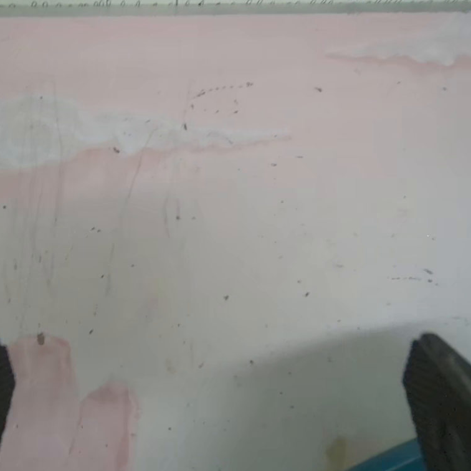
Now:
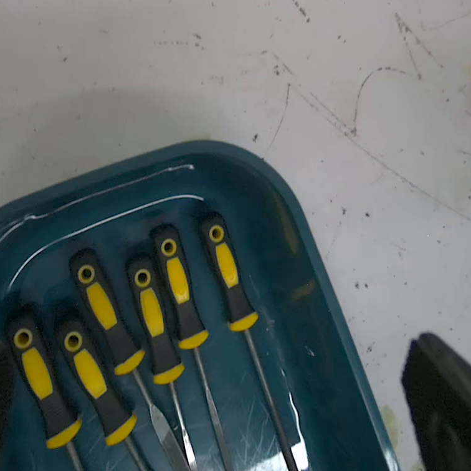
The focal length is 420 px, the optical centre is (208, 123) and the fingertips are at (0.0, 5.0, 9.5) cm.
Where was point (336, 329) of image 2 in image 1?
out of view
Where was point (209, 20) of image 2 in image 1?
[435, 255]
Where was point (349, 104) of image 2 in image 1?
out of view
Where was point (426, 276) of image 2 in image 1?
out of view
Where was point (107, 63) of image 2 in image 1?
[347, 299]
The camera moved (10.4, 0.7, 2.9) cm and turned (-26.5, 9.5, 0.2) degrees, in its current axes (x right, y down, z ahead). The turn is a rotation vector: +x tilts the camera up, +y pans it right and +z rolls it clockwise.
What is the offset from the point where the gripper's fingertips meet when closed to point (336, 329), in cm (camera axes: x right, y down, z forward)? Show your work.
In image 1: out of view, so can't triangulate
Depth by eye ≈ 18.9 cm
Right of the camera ≈ 5.8 cm
Down from the camera ≈ 8.7 cm
From the fingertips = (right, down, depth) − fingertips = (5.8, 8.7, 18.9) − (0.0, 5.0, 9.5) = (5.8, 3.7, 9.4) cm
Is that point where the fingertips would close? no
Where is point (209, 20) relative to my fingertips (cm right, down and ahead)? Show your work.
In image 1: (435, 255)
Lens distortion: small
Corrected for the turn = (435, 255) rotated by (26.5, -9.5, -0.2) degrees = (346, 53)
Disparity in x = 346 − 209 = 137 px
Pixels from centre = 346 − 208 = 138 px
Depth = (focal length × move right − pixels from centre × move ahead) ÷ disparity = (420 × 10.4 − 138 × 2.9) ÷ 137 = (4368 − 400.2) ÷ 137 = 3967.8 ÷ 137 = 29.0 cm
Right of the camera ≈ 0.0 cm
Down from the camera ≈ -6.6 cm
From the fingertips = (right, down, depth) − fingertips = (0.0, -6.6, 29.0) − (0.0, 5.0, 9.5) = (0.0, -11.6, 19.5) cm
Is that point where the fingertips would close? no
